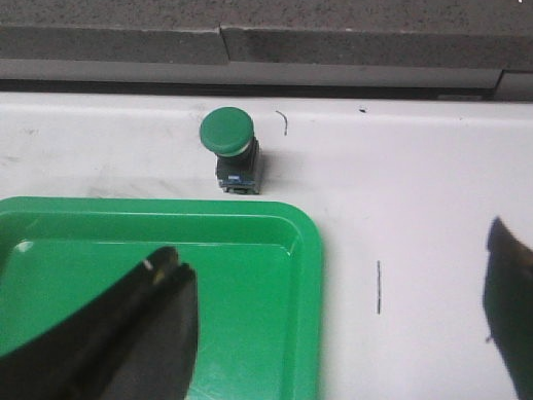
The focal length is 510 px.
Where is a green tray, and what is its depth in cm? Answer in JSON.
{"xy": [254, 251], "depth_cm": 38.3}
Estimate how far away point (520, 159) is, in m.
0.420
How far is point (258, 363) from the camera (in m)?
0.343
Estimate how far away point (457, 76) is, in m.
0.434
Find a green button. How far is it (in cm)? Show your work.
Pixel: (227, 128)
Opposite edges: (200, 131), (253, 131)
Size in pixels = 253 - 200 = 53 px
Real size: about 3.7 cm
Distance = focal length * real size / size in pixels = 510 * 3.7 / 53 = 35.6 cm
